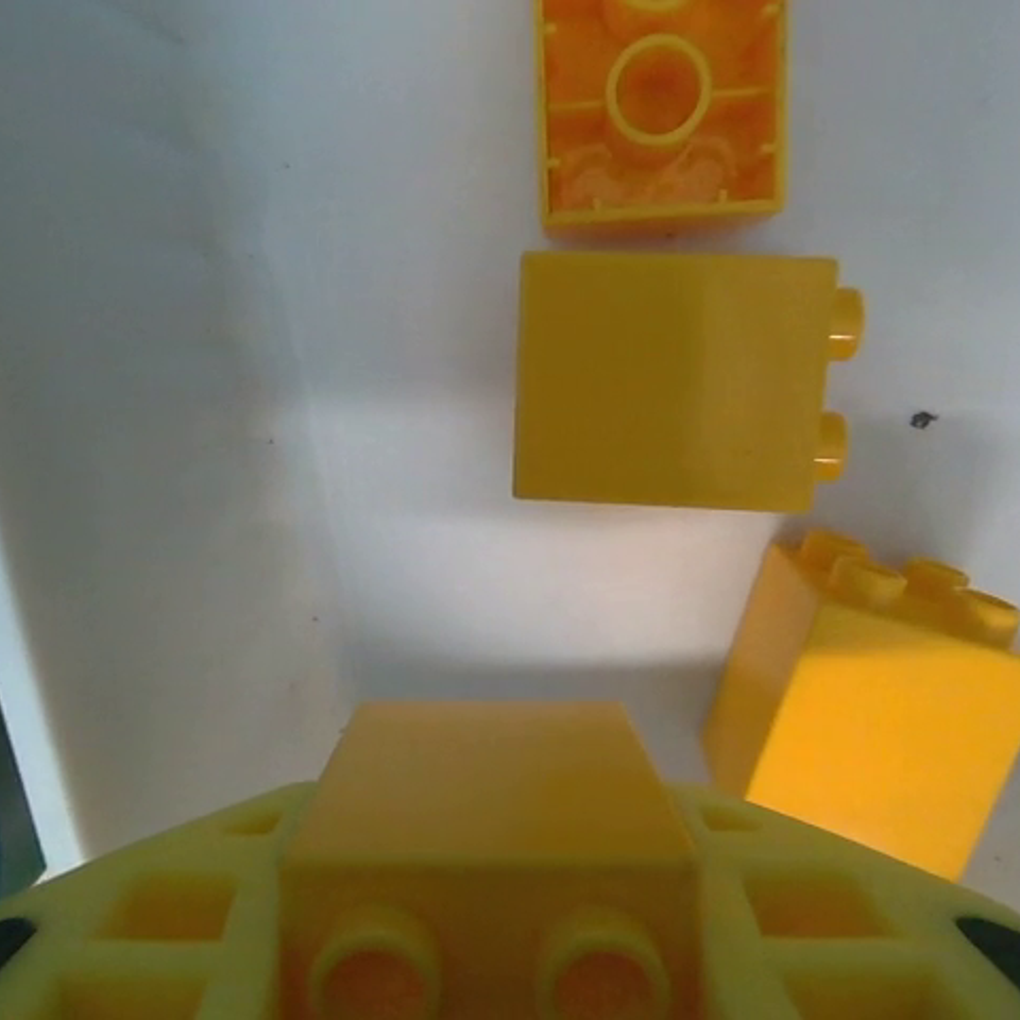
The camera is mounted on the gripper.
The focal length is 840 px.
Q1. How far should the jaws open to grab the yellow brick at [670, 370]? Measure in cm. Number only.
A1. 3.8

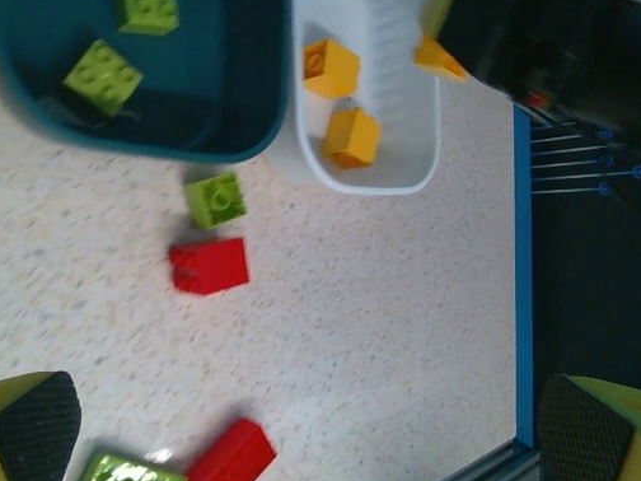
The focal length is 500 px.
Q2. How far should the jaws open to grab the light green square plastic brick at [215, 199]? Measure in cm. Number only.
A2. 3.5

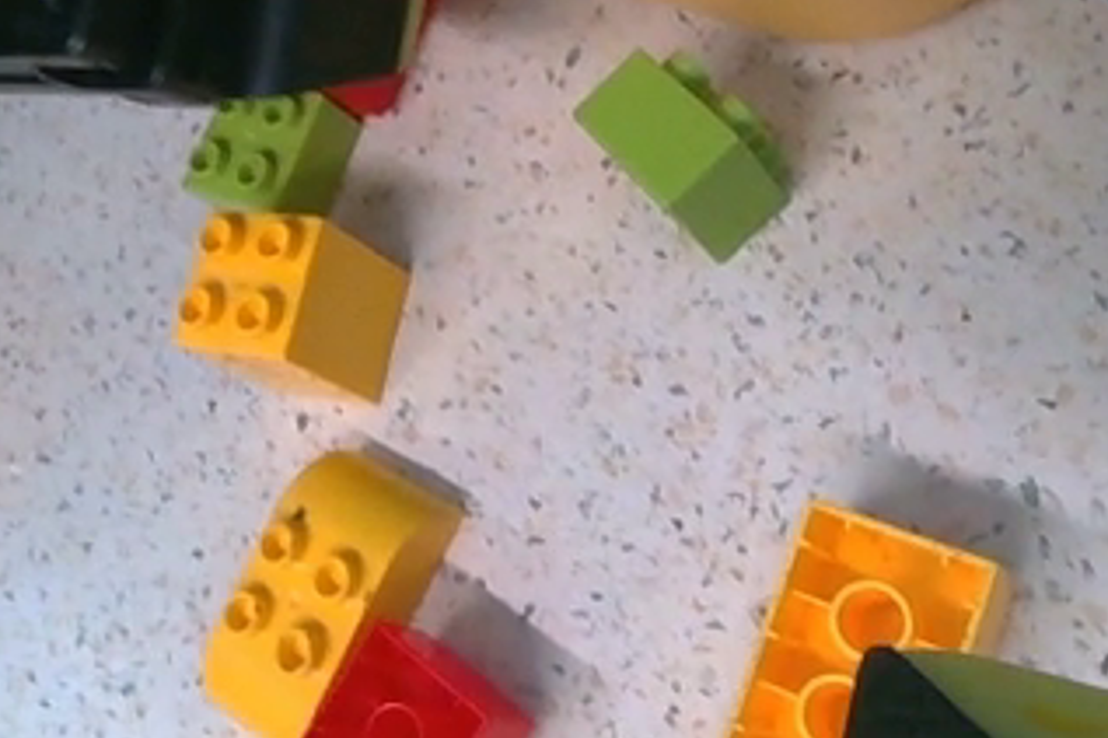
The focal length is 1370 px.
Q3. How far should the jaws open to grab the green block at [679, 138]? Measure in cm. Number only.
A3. 2.4

